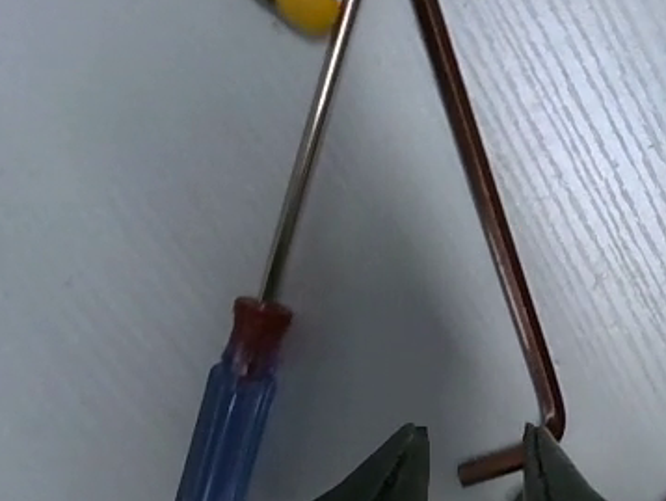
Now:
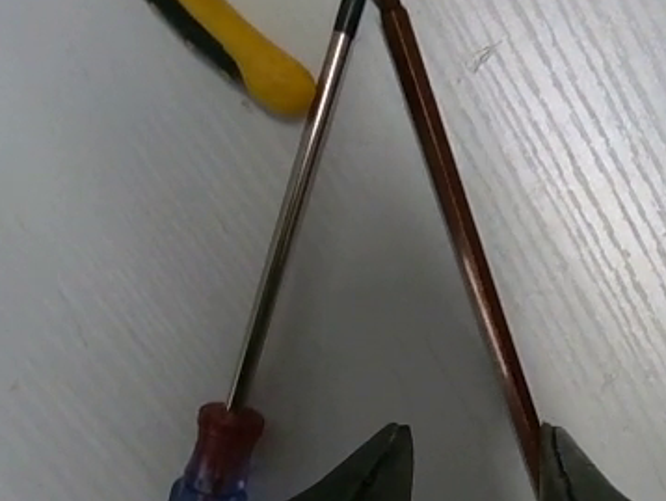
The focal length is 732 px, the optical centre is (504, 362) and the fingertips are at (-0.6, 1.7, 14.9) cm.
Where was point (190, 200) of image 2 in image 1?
[226, 113]
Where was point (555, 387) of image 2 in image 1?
[551, 286]
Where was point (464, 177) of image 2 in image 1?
[471, 95]
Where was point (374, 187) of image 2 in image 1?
[390, 99]
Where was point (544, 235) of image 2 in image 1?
[541, 147]
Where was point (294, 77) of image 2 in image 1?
out of view
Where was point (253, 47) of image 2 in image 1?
out of view
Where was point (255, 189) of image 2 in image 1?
[283, 102]
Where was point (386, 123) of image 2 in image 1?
[400, 42]
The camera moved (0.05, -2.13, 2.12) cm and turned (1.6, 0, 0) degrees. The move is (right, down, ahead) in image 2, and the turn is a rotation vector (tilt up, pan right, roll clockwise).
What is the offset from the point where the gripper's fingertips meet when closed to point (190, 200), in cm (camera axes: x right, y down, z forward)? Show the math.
Same point in image 1: (226, 113)
Lens distortion: small
Without the rotation = (226, 113) rotated by (-1.6, 0, 0) degrees = (229, 136)
Shift in y = 136 − 200 = -64 px
Pixels from centre = 136 − 362 = -226 px
Depth = (focal length × move down − pixels from centre × move ahead) / shift = (732 × (-2.13) − (-226) × 2.12) / (-64) = (-1559.16 − (-479.12)) / (-64) = -1080.04 / (-64) = 16.9 cm
Right of the camera = (x − centre x) × depth / focal length = (190 − 504) × 16.9 / 732 = -7.2 cm
Down from the camera = (y − centre y) × depth / focal length = (200 − 362) × 16.9 / 732 = -3.7 cm
Offset = (right, down, depth) − fingertips = (-7.2, -3.7, 16.9) − (-0.6, 1.7, 14.9) = (-6.6, -5.4, 2.0) cm
Is that point where the fingertips would close? no
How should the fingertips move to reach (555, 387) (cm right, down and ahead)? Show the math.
Same point in image 1: (551, 286)
Lens distortion: small
Without the rotation = (551, 286) rotated by (-1.6, 0, 0) degrees = (551, 307)
Shift in y = 307 − 387 = -80 px
Pixels from centre = 307 − 362 = -55 px
Depth = (focal length × move down − pixels from centre × move ahead) / shift = (732 × (-2.13) − (-55) × 2.12) / (-80) = (-1559.16 − (-116.6)) / (-80) = -1442.56 / (-80) = 18.0 cm
Right of the camera = (x − centre x) × depth / focal length = (555 − 504) × 18.0 / 732 = 1.3 cm
Down from the camera = (y − centre y) × depth / focal length = (387 − 362) × 18.0 / 732 = 0.6 cm
Offset = (right, down, depth) − fingertips = (1.3, 0.6, 18.0) − (-0.6, 1.7, 14.9) = (1.9, -1.1, 3.1) cm
Is that point where the fingertips would close? no
